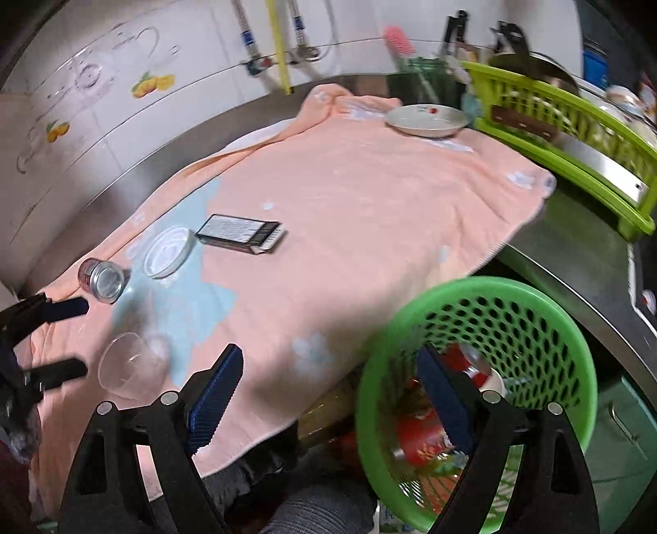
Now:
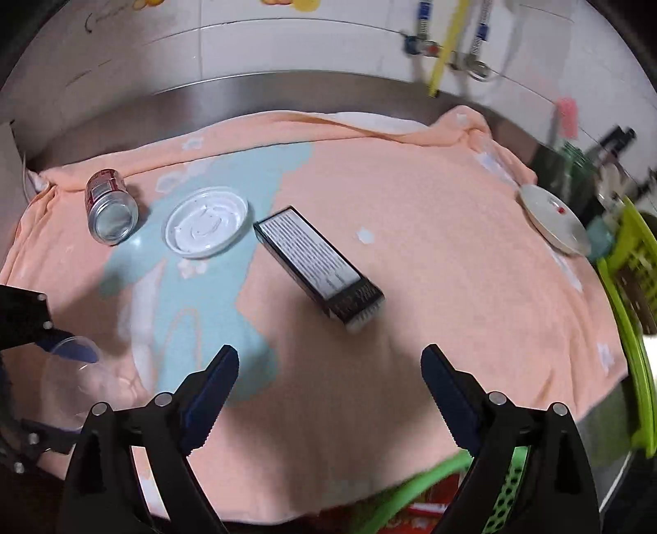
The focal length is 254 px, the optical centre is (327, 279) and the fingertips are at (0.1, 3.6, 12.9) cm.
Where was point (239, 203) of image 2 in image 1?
[183, 231]
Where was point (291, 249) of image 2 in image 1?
[220, 232]
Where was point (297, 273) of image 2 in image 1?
[228, 241]
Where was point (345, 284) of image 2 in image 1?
[256, 230]
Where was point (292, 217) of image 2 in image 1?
[216, 218]
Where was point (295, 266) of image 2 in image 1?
[226, 239]
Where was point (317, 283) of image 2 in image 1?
[239, 238]
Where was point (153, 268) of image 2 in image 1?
[146, 294]
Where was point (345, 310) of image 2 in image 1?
[259, 240]
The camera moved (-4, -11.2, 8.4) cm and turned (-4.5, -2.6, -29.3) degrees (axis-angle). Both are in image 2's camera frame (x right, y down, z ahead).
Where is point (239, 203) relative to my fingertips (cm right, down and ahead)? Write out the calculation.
In image 1: (183, 231)
Lens distortion: too large to triangulate
Estimated depth ≈ 25.0 cm
Right of the camera ≈ -9.4 cm
Down from the camera ≈ -8.0 cm
Offset = (right, down, depth) − fingertips = (-9.4, -8.0, 25.0) − (0.1, 3.6, 12.9) = (-9.5, -11.6, 12.1) cm
If I closed now, would that point be between the fingertips? no
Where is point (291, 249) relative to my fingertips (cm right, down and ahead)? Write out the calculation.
In image 1: (220, 232)
Lens distortion: too large to triangulate
Estimated depth ≈ 21.0 cm
Right of the camera = (x − centre x) × depth / focal length = (291 − 327) × 21.0 / 254 = -3.0 cm
Down from the camera = (y − centre y) × depth / focal length = (249 − 279) × 21.0 / 254 = -2.5 cm
Offset = (right, down, depth) − fingertips = (-3.0, -2.5, 21.0) − (0.1, 3.6, 12.9) = (-3.1, -6.1, 8.1) cm
If I closed now, would that point be between the fingertips? no
